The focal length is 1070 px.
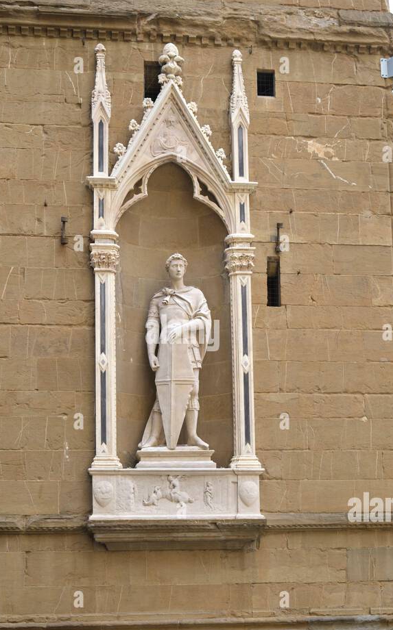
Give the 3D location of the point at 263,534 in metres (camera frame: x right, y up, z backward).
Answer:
(0.76, -2.51, -12.09)

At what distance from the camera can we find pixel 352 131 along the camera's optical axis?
43.9 feet

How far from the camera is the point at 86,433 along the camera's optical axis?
1206 cm

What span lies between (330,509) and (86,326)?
3.53 m

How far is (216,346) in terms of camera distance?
1284 cm

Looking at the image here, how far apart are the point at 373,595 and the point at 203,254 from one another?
14.9 feet

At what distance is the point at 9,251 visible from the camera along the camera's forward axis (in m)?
12.4

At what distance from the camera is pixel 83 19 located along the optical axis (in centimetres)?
1291

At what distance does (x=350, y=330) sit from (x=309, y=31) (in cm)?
376

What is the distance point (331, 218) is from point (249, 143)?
4.44 feet

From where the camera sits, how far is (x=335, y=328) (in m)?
12.8

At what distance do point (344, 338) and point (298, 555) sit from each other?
2.63m

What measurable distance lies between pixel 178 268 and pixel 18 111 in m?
2.67

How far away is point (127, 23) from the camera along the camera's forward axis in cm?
1299

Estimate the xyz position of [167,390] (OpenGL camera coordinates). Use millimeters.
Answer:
(-333, -877, -12321)

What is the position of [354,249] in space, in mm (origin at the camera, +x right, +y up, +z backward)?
(1922, 793, -13031)

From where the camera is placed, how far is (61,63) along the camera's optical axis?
12893mm

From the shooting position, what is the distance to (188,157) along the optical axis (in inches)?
507
